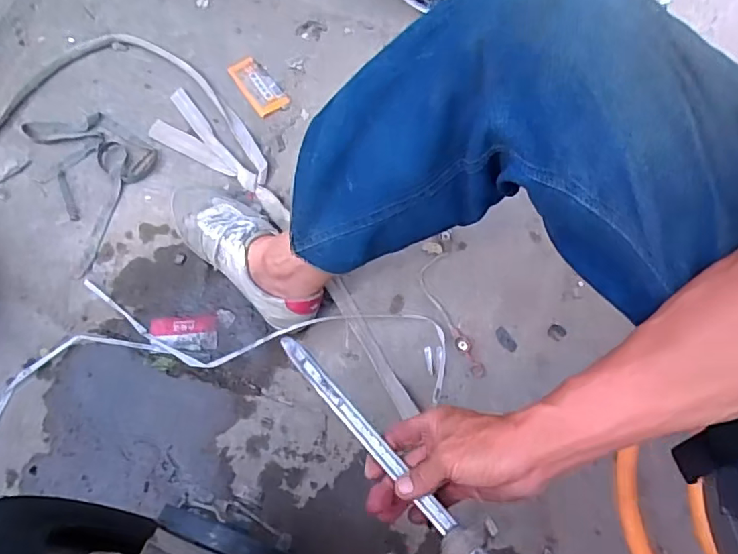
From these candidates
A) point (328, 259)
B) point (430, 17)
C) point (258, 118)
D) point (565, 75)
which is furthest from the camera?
point (258, 118)

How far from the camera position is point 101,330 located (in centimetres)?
73.9

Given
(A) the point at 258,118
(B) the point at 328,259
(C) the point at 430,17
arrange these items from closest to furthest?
(C) the point at 430,17 < (B) the point at 328,259 < (A) the point at 258,118

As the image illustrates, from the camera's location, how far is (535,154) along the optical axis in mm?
391

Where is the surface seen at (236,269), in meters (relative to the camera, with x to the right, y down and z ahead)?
(-0.171, -0.010, 0.691)

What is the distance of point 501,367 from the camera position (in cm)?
71.0

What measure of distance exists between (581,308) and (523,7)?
47.3 centimetres

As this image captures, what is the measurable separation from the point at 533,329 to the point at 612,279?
0.995 ft

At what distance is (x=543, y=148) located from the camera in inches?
15.18

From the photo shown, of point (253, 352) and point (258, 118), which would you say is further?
point (258, 118)

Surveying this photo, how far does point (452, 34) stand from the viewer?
0.399 metres

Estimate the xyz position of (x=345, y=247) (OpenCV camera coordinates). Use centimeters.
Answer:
(-2.6, -3.3, 58.7)

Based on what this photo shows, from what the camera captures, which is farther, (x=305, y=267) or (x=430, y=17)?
(x=305, y=267)

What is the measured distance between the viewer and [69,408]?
0.701m

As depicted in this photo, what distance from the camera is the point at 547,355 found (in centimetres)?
70.9

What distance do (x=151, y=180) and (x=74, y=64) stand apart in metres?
0.243

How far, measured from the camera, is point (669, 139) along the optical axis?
1.162 feet

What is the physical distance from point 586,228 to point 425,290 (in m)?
0.342

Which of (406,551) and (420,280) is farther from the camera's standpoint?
(420,280)

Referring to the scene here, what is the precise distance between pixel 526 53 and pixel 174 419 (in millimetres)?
593

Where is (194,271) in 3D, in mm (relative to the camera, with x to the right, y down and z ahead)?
(-251, -7, 770)

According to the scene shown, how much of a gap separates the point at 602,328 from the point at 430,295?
231 mm

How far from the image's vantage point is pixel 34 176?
801mm
